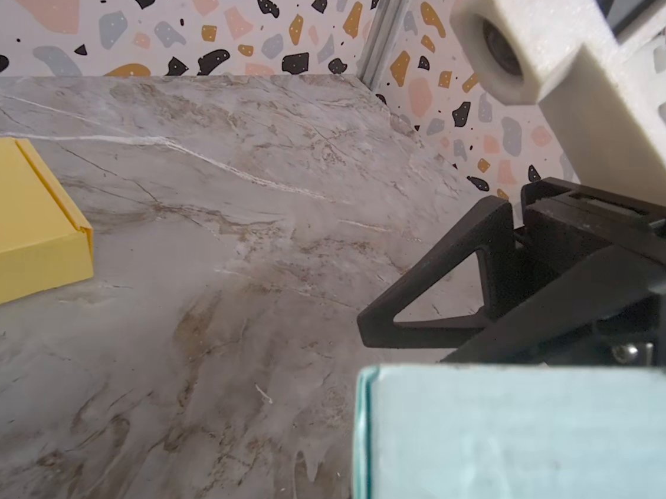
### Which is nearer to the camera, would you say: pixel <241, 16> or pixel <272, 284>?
Pixel <272, 284>

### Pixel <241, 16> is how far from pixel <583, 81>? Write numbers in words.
Fifty-seven centimetres

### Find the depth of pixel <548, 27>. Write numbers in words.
Ten centimetres

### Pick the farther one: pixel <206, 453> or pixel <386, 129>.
Pixel <386, 129>

